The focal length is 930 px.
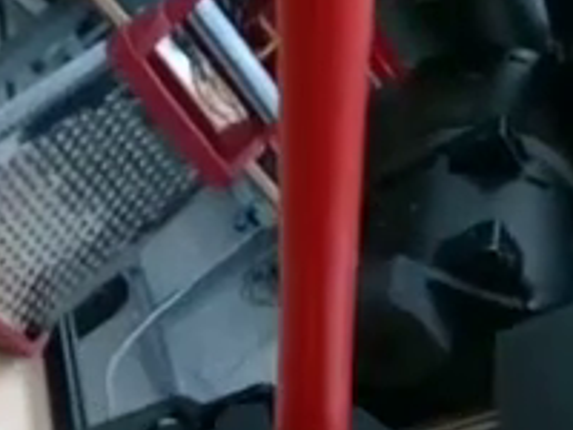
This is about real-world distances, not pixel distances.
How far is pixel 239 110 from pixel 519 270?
410 millimetres

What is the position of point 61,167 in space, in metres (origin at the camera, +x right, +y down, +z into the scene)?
(-0.143, -0.030, 0.580)

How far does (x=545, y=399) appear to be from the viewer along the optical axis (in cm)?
15.4

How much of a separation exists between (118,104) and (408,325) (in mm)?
420

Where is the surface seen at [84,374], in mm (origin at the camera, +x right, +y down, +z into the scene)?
(-150, 118, 671)

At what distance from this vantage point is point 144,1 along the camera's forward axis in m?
2.319

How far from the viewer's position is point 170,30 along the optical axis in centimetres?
57.0

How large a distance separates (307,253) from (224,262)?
340.6cm

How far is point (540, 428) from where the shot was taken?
15.1 cm

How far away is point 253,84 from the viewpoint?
59.5cm

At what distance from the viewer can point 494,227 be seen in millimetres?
205

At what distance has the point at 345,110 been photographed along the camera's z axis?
7.4 centimetres

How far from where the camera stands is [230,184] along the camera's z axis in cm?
59.3

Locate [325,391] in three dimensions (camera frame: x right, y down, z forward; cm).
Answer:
(0.3, 1.5, 8.1)

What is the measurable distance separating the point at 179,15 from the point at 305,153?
514mm

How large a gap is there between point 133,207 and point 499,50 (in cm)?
38.4

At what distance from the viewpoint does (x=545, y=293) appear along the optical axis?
0.202 meters
